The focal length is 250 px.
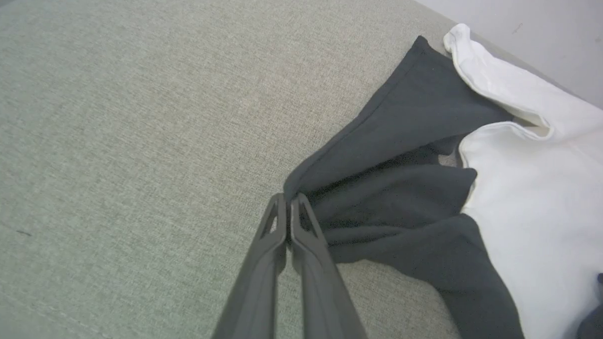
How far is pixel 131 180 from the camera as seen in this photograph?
5.04 inches

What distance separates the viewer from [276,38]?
0.653ft

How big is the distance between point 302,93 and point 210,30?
0.094 metres

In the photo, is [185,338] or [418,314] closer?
[185,338]

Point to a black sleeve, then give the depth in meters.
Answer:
(394, 156), 0.155 meters

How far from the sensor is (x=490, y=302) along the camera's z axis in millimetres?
129

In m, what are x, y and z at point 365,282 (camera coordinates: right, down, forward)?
(0.035, 0.062, 0.134)

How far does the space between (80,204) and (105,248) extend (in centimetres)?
2.8

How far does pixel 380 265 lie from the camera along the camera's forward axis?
5.46 inches

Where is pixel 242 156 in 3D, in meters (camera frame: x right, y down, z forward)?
(-0.035, -0.008, 0.144)

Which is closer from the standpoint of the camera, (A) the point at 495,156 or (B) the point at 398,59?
(A) the point at 495,156

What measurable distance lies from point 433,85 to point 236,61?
0.533 feet

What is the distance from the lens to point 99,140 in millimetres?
133

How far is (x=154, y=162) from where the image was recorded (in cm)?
13.4

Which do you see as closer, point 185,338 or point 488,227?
point 185,338

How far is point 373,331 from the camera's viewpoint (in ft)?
0.412

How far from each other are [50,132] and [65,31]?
92 millimetres

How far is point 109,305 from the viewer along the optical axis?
0.105m
